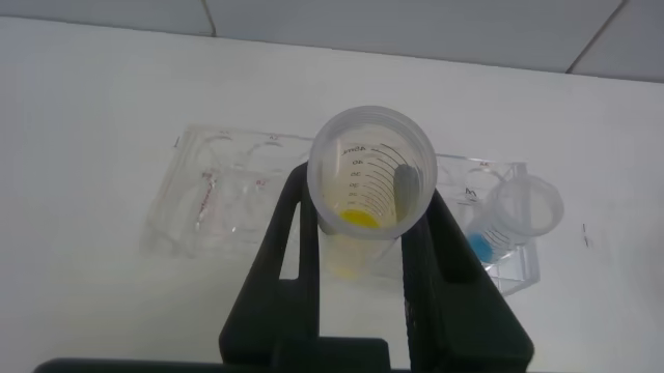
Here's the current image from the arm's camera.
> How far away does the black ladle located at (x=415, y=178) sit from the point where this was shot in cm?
no black ladle in this image
